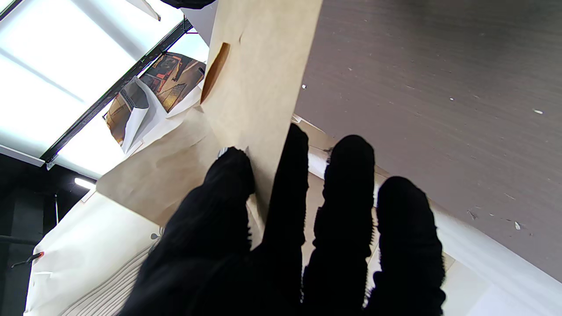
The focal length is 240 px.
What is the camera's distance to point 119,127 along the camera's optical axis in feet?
8.671

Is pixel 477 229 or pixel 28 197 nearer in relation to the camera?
pixel 477 229

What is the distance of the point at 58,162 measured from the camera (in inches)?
119.21

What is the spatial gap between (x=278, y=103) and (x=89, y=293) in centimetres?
98.2

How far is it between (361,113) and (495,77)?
21.9 centimetres

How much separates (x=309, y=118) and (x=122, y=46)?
3.129m

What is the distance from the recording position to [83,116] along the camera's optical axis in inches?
111.96

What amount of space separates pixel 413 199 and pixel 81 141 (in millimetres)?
3833

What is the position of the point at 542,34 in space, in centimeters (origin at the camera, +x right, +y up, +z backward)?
(17.1, 8.1, -14.7)

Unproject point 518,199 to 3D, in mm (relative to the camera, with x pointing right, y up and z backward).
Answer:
(283, -42, -270)

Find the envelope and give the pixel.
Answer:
[258, 79]

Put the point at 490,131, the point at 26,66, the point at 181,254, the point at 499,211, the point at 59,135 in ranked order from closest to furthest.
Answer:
the point at 181,254 → the point at 490,131 → the point at 499,211 → the point at 26,66 → the point at 59,135

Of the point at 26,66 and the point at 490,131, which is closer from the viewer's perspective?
the point at 490,131

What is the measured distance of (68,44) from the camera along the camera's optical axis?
245.2cm

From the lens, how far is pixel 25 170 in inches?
113.17

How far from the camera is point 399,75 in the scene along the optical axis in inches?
10.59

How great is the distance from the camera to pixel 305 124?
77.2cm

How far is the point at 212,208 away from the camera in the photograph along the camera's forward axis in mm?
74
